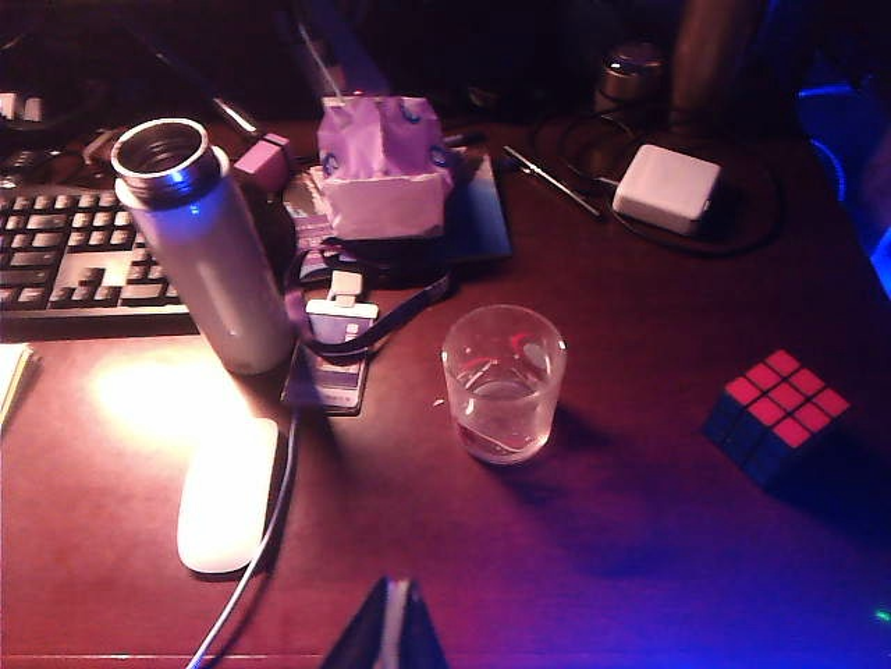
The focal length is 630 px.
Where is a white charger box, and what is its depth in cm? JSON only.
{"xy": [666, 187], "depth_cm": 58.2}
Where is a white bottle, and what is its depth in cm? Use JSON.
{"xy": [174, 184], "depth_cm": 37.2}
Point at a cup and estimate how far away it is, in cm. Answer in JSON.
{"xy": [503, 349], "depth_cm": 45.8}
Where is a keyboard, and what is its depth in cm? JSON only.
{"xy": [78, 265], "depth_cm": 56.1}
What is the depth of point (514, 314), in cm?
43.1
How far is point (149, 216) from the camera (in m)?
0.379
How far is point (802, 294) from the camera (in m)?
0.541
